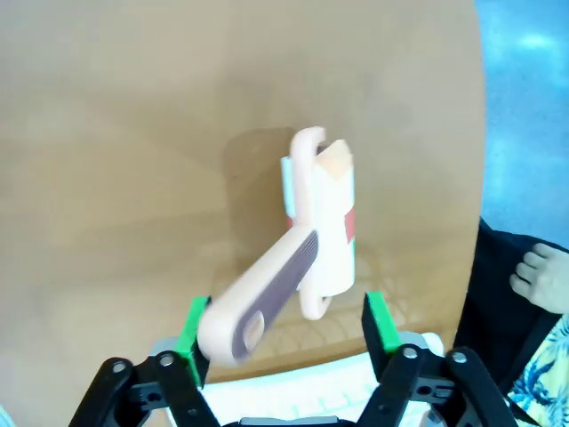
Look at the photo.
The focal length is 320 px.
Q: How much distance lies between the spot at (358, 269) and the spot at (360, 101), point to point (centimetres)? Tell me briefly.
A: ~14.6 centimetres
Q: Guess how far the spot at (358, 269) is from the lens. Answer in centimetres. Tell me briefly.
A: Looks like 28.5 centimetres.
Q: Farther one, the spot at (260, 218) or the spot at (400, 302)? Answer in a sentence.
A: The farther one is the spot at (400, 302).
